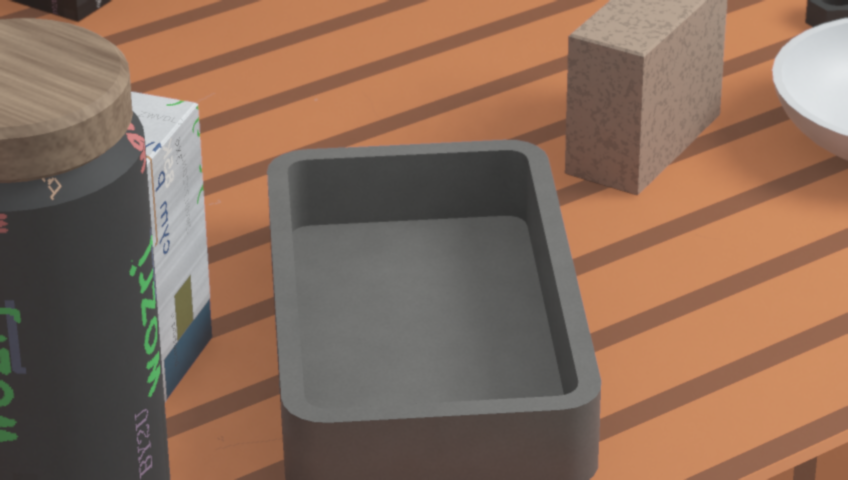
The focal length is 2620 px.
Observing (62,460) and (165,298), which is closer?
(62,460)

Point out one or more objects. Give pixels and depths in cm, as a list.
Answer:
- tray (429, 316): 80.0 cm

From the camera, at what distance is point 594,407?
2.376 feet

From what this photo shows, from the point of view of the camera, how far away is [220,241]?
0.84 meters

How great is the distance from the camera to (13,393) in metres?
0.64

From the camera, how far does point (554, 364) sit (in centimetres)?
77.8

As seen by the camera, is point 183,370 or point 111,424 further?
point 183,370

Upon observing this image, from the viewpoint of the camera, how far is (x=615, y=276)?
82.3cm

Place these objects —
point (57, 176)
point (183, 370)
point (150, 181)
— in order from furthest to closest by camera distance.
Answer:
point (183, 370)
point (150, 181)
point (57, 176)

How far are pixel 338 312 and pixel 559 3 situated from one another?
0.22 m

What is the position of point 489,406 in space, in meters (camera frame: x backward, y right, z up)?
(-0.719, 0.018, -0.046)

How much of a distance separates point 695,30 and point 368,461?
8.67 inches

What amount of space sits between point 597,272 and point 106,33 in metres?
0.23

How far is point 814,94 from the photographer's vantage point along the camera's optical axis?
0.90 metres

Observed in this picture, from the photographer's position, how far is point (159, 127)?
73.9cm

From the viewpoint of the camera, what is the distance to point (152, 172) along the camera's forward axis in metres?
0.73

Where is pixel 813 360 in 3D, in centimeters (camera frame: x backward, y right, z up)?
(-78.5, 11.7, -3.6)

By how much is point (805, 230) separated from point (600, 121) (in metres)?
0.07
